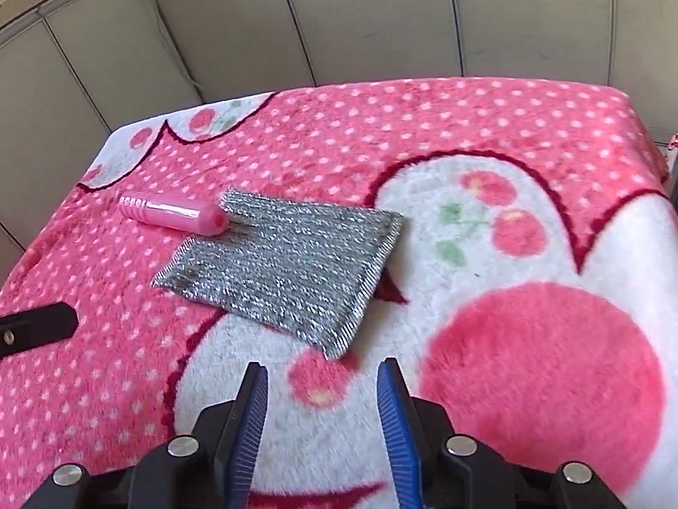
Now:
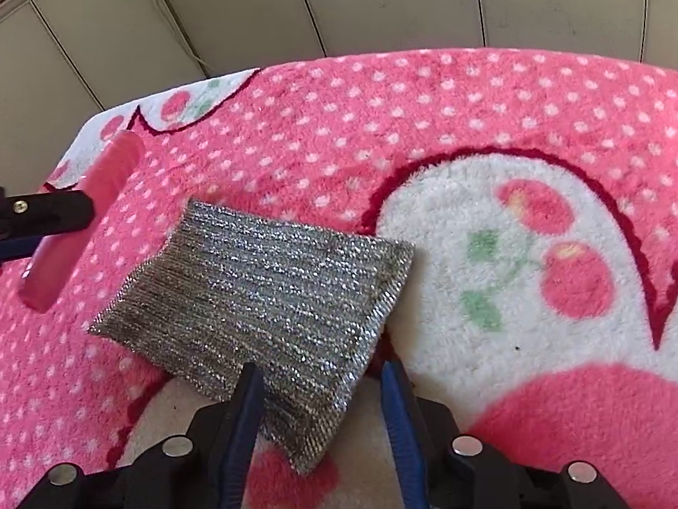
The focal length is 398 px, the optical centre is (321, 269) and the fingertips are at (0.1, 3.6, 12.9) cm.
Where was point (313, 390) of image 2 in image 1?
[337, 303]
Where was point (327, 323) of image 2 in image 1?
[345, 262]
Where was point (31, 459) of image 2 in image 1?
[87, 399]
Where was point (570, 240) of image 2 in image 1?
[513, 208]
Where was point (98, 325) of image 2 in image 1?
[159, 280]
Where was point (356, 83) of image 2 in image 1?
[355, 105]
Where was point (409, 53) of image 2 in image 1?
[395, 81]
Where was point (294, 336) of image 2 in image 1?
[322, 272]
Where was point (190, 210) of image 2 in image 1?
[229, 198]
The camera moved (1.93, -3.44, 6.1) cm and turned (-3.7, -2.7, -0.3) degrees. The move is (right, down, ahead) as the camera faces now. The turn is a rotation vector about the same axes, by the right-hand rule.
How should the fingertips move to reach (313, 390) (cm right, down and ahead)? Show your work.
Same point in image 1: (337, 303)
Lens distortion: small
Without the rotation = (337, 303) rotated by (3.7, 2.7, 0.3) degrees = (356, 277)
Disparity in y = 277 - 390 = -113 px
Pixels from centre = 277 - 269 = 8 px
Depth = (focal length · move down - pixels from centre · move ahead) / disparity = (398 · (-3.44) - 8 · 6.1) / (-113) = (-1369.12 - 48.8) / (-113) = -1417.92 / (-113) = 12.5 cm
Right of the camera ≈ -0.3 cm
Down from the camera ≈ 4.0 cm
From the fingertips = (right, down, depth) - fingertips = (-0.3, 4.0, 12.5) - (0.1, 3.6, 12.9) = (-0.4, 0.4, -0.4) cm
Would closing now pinch that exact spot? yes
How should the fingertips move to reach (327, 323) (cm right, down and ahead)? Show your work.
Same point in image 1: (345, 262)
Lens distortion: small
Without the rotation = (345, 262) rotated by (3.7, 2.7, 0.3) degrees = (364, 236)
Disparity in y = 236 - 323 = -87 px
Pixels from centre = 236 - 269 = -33 px
Depth = (focal length · move down - pixels from centre · move ahead) / disparity = (398 · (-3.44) - (-33) · 6.1) / (-87) = (-1369.12 - (-201.3)) / (-87) = -1167.82 / (-87) = 13.4 cm
Right of the camera = (x - centre x) · depth / focal length = (327 - 321) · 13.4 / 398 = 0.2 cm
Down from the camera = (y - centre y) · depth / focal length = (323 - 269) · 13.4 / 398 = 1.8 cm
From the fingertips = (right, down, depth) - fingertips = (0.2, 1.8, 13.4) - (0.1, 3.6, 12.9) = (0.1, -1.8, 0.5) cm
Would closing now pinch that exact spot? maybe
